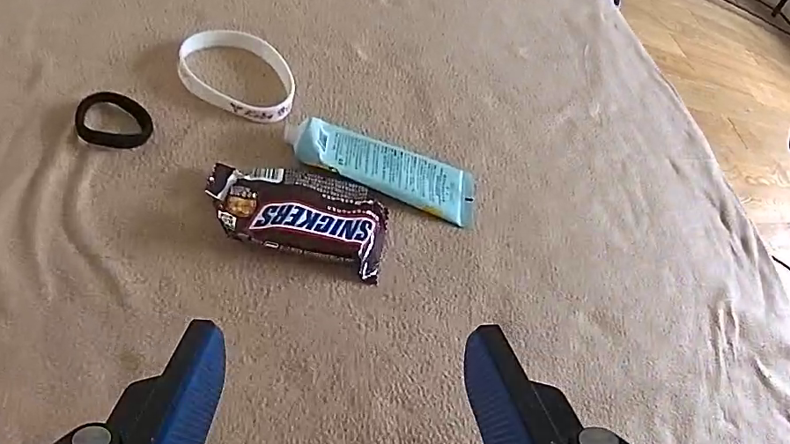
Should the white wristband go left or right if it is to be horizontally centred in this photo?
Right.

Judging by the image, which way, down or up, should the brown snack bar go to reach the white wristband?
Up.

